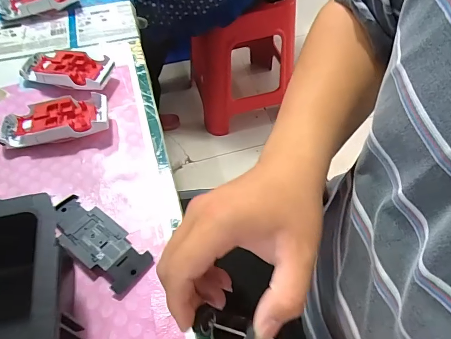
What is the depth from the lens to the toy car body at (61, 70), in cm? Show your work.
Opposite edges: (26, 60), (110, 74)
Actual size across the view: about 11.9 cm
Apparent size = sqrt((110 - 26)^2 + (74 - 60)^2) = 85 px
Focal length: about 350 px
Depth = focal length * actual size / apparent size = 350 * 11.9 / 85 = 49.0 cm
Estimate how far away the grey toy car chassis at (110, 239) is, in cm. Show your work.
Opposite edges: (55, 206), (140, 279)
Actual size across the view: about 11.5 cm
Apparent size = sqrt((140 - 55)^2 + (279 - 206)^2) = 112 px
Depth = focal length * actual size / apparent size = 350 * 11.5 / 112 = 35.9 cm
